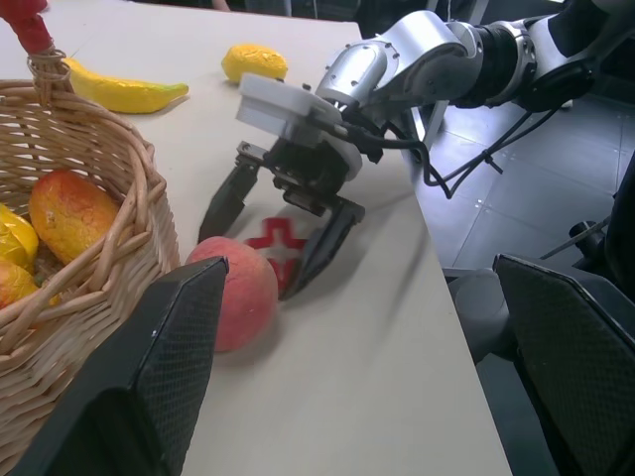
Query: I need to know which of the point at [15, 188] and the point at [485, 102] is farther from the camera.
Result: I'd go with the point at [485, 102].
Query: Calculate the distance from the point at [485, 102] to the point at [20, 122]. I need it in cm.
Result: Close to 35.1 cm.
Query: So which is further, the point at [537, 304] or the point at [532, 20]?
Result: The point at [532, 20] is deeper.
Query: Can you tell how much farther the camera is from the point at [244, 55] than from the point at [355, 92], in cm?
Result: 20.4 cm, approximately.
Query: Please tell me the depth of the point at [20, 122] as seen from the camera. I need it in cm.
Result: That's 24.4 cm.
